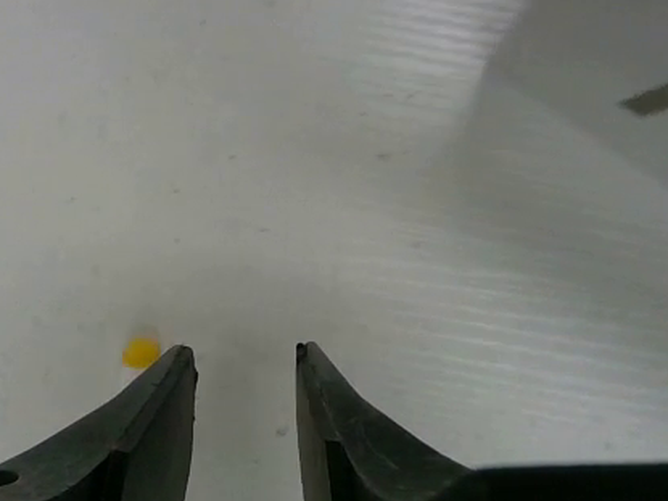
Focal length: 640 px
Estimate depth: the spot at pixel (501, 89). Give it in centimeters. 18 cm
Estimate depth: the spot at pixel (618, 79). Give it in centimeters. 18 cm
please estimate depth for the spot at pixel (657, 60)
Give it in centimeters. 18 cm
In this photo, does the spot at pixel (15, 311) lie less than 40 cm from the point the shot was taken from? yes
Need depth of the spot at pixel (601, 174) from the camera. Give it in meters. 0.18 m
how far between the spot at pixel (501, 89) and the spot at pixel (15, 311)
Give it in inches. 7 in
